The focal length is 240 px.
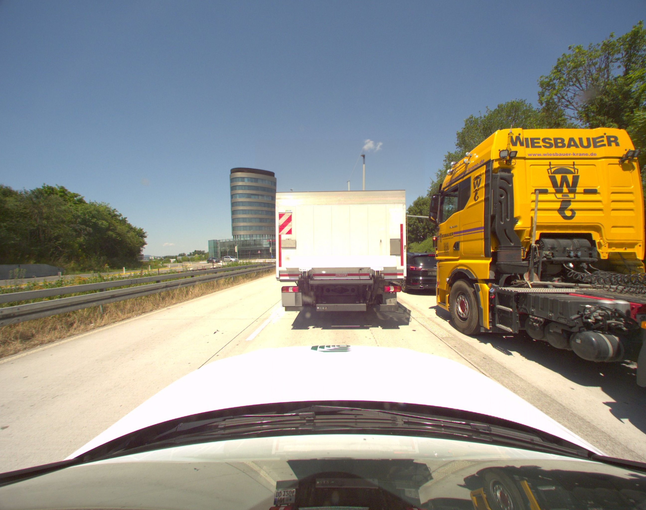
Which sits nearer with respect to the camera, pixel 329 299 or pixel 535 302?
pixel 535 302

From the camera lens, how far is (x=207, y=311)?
682cm

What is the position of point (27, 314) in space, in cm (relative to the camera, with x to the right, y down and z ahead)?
(-561, 113, 452)

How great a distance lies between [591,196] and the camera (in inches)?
156

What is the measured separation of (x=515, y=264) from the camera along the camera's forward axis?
3.96 meters

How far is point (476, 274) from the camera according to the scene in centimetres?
421

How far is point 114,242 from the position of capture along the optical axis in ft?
123

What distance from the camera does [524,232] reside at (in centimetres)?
398

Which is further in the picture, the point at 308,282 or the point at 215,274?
the point at 215,274

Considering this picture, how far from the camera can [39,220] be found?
23202mm

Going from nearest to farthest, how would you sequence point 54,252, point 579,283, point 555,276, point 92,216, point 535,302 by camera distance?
point 535,302
point 579,283
point 555,276
point 54,252
point 92,216

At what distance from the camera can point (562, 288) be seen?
3.63 meters

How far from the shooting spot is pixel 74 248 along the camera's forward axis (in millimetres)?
27744

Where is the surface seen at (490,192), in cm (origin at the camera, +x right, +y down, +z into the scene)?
(268, -99, 398)

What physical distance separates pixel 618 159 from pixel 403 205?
11.4 feet

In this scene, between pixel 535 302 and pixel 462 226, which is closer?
pixel 535 302

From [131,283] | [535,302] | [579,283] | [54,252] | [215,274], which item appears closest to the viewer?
[535,302]

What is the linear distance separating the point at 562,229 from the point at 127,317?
9437 mm

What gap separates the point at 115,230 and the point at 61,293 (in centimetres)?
3772

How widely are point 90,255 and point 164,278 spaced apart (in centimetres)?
3286

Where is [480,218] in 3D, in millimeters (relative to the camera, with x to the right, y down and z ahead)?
(2612, -586, 4132)

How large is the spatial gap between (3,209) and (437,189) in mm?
32785

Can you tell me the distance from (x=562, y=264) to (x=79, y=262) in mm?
37414
